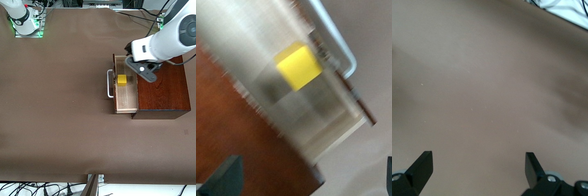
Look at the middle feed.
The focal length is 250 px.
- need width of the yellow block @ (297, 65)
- 5.3 cm.
